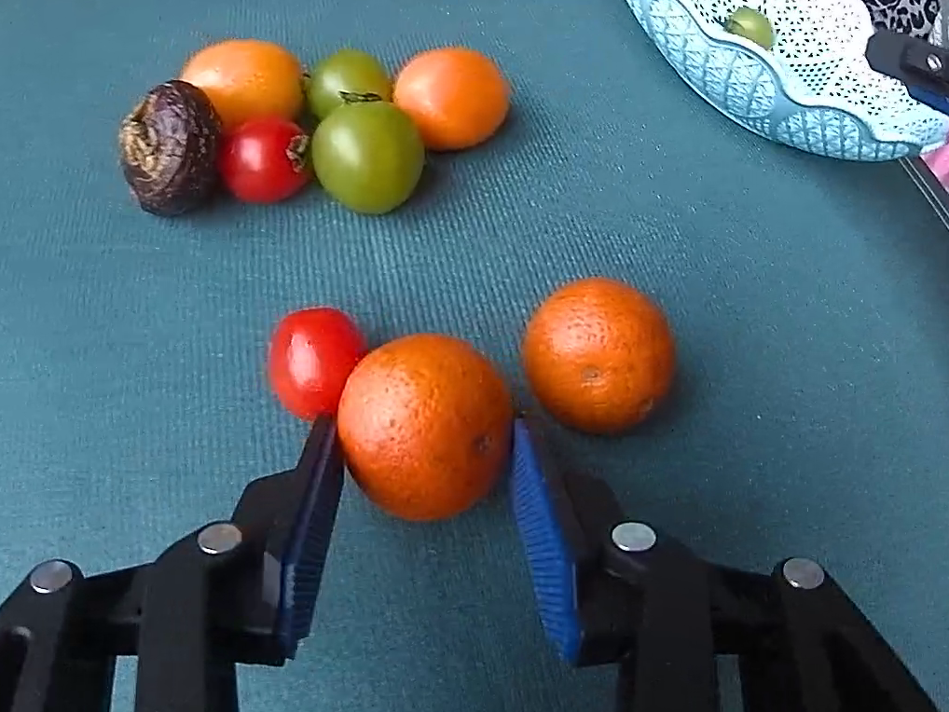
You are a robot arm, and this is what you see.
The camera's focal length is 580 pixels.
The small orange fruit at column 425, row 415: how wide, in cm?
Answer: 3.5 cm
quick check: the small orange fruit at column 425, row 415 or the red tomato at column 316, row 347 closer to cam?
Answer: The small orange fruit
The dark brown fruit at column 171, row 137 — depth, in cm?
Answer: 15.0 cm
